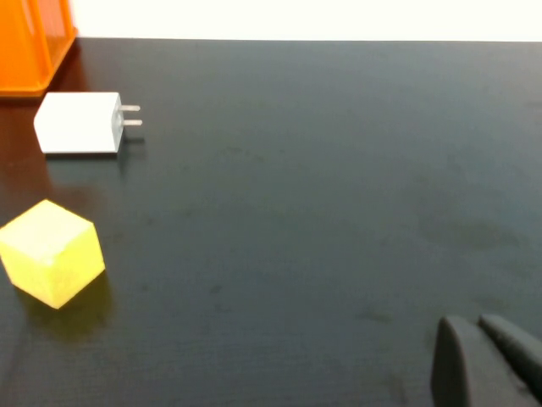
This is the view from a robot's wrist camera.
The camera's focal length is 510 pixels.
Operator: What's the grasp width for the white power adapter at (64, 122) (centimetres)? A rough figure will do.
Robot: about 5 centimeters
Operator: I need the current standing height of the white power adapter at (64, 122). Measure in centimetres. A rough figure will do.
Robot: about 3 centimeters
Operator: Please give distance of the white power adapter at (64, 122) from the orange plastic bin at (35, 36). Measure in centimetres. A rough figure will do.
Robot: about 11 centimeters
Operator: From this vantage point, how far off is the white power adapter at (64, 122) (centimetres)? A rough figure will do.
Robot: about 36 centimeters
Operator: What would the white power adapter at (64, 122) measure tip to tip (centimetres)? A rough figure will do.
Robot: about 7 centimeters
